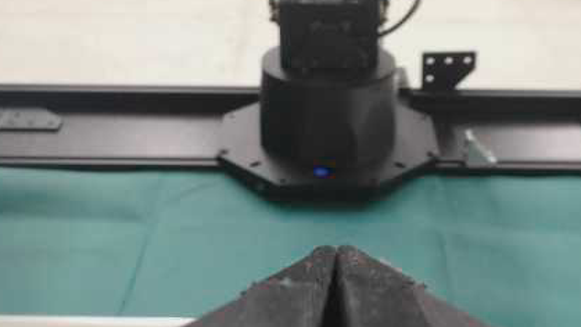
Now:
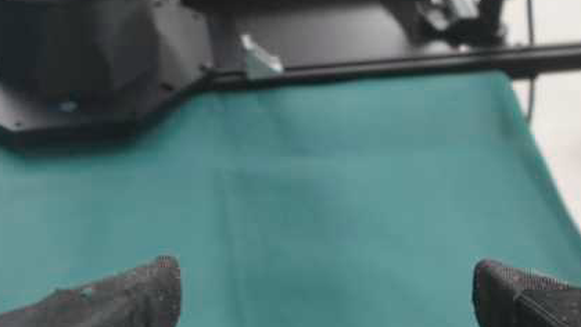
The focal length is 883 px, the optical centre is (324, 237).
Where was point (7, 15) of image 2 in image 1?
[284, 95]
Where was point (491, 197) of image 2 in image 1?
out of view
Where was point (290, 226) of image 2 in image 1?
[500, 277]
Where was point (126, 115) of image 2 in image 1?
[366, 182]
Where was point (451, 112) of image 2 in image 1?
out of view
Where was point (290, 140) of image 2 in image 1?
[500, 215]
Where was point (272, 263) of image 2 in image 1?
[484, 302]
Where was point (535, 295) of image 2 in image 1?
on the gripper
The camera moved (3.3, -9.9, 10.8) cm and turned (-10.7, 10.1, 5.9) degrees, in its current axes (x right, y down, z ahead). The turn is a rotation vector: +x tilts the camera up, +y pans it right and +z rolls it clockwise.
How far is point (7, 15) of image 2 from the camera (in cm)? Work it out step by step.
Match in image 1: (284, 95)
Lens distortion: small
Corrected for the turn = (284, 95) rotated by (10.7, -10.1, -5.9) degrees = (94, -74)
Parallax in y = -74 - 15 = -89 px
Pixels from centre = -74 - 237 = -311 px
Depth = (focal length * move down - pixels from centre * move ahead) / parallax = (883 * (-9.9) - (-311) * 10.8) / (-89) = (-8741.7 - (-3358.8)) / (-89) = -5382.9 / (-89) = 60.5 cm
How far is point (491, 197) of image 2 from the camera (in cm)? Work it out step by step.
Match in image 1: out of view, so can't triangulate
Depth by eye ≈ 62.0 cm
